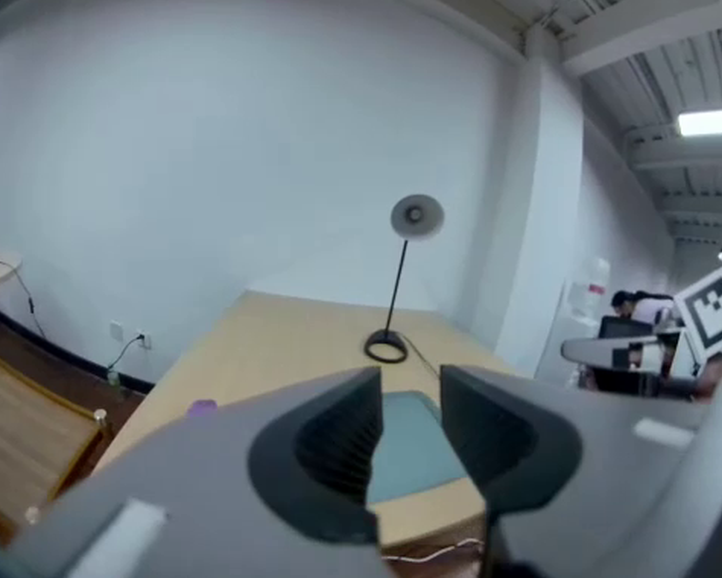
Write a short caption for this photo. A robot gripper reaches over a table in a white-walled room.
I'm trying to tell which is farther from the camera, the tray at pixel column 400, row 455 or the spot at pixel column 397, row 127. the spot at pixel column 397, row 127
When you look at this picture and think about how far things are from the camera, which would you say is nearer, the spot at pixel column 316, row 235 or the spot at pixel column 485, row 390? the spot at pixel column 485, row 390
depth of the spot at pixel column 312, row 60 about 0.757m
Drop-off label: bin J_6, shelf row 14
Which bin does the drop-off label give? Bin J_6
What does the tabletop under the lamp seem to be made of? Light wood or wood laminate
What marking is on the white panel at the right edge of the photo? It has a black and white square pattern, like a printed marker tag.
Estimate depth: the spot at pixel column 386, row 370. about 0.662m
